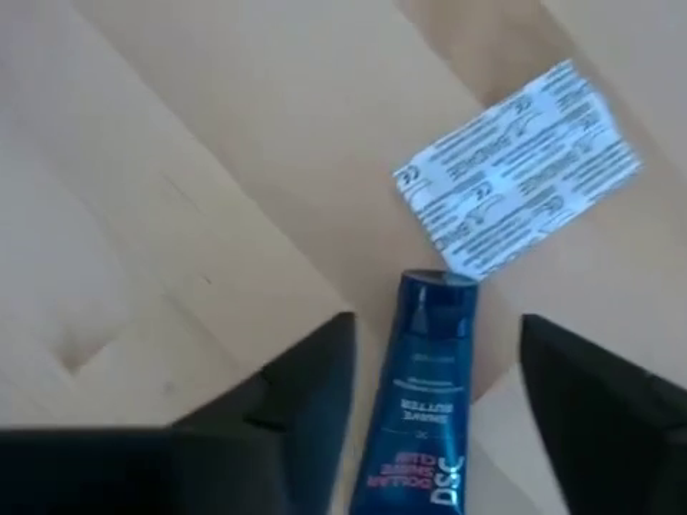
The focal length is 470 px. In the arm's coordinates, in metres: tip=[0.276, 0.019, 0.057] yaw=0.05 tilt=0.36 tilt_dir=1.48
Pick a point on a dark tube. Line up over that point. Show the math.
Dark tube: pixel (422, 386)
Where the gripper would land: (421, 309)
Error right in the picture ≈ 0.001 m
Error up in the picture ≈ -0.025 m
Picture right, in the arm's axes = (cos(yaw), sin(yaw)) = (cos(0.05), sin(0.05)) = (0.999, 0.050)
Picture up, in the arm's axes = (-sin(yaw), cos(yaw)) = (-0.050, 0.999)
Move = error right × picture right + error up × picture up = 0.001 × (0.999, 0.050) + (-0.025) × (-0.050, 0.999) = (0.002, -0.025) m
Target = tip + move = (0.276, 0.019) + (0.002, -0.025) = (0.278, -0.006) m
Distance to move = √(0.002² + (-0.025)²) = 0.025 m
Lined up before the move (within 0.02 m)? 0.025 ≥ 0.02, so no
